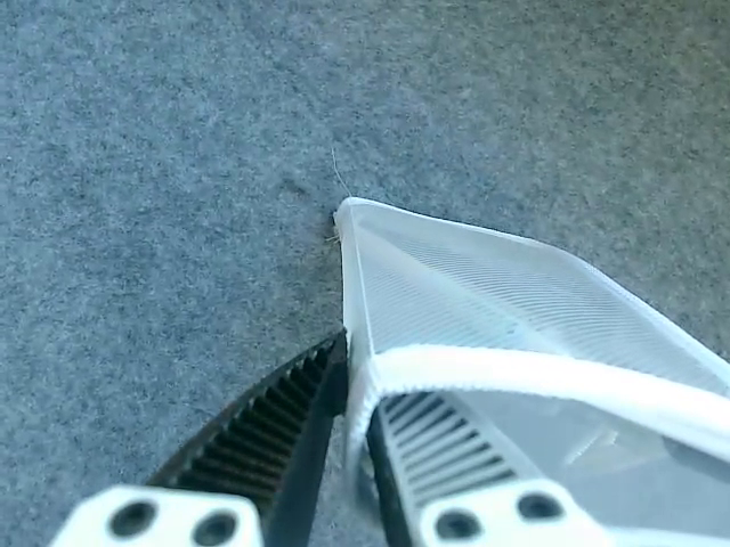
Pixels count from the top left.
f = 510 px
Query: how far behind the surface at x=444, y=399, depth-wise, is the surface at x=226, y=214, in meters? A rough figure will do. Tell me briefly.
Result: The surface at x=226, y=214 sits 0.18 meters further back.
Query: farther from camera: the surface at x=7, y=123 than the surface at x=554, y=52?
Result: no
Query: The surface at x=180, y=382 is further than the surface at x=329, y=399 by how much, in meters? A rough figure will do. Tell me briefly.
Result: Roughly 0.15 meters farther from the camera.
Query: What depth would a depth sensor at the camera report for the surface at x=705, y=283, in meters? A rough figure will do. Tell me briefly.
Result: 0.31 meters from the camera.
